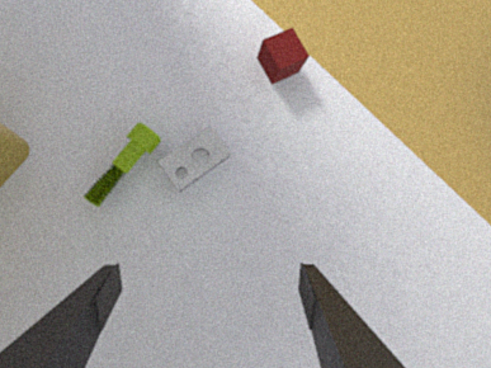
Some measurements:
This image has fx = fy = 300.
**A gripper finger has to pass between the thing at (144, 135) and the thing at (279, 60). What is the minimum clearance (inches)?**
5.7 inches

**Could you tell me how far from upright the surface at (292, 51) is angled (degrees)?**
90 degrees

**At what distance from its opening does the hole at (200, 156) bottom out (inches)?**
0.3 inches

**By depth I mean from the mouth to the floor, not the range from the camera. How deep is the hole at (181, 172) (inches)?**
0.3 inches

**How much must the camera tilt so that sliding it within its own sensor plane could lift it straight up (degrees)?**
80 degrees

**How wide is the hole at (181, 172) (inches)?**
0.5 inches

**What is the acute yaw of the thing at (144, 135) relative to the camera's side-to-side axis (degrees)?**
55 degrees

